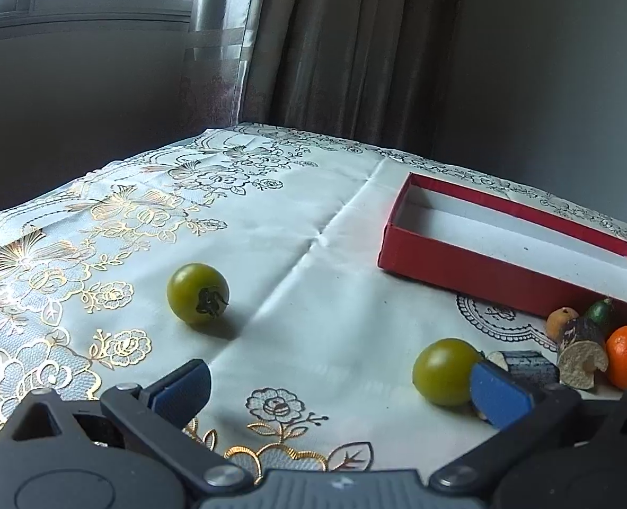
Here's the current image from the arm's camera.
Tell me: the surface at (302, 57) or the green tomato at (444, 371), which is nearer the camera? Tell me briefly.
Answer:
Pretty sure it's the green tomato at (444, 371).
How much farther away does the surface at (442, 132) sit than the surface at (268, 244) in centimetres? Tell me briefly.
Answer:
About 100.3 centimetres further away.
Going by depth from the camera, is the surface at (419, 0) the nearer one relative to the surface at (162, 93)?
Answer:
No
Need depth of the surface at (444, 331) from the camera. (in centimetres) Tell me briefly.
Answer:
23.1 centimetres.
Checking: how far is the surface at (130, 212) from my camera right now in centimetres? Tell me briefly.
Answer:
The depth is 31.6 centimetres.
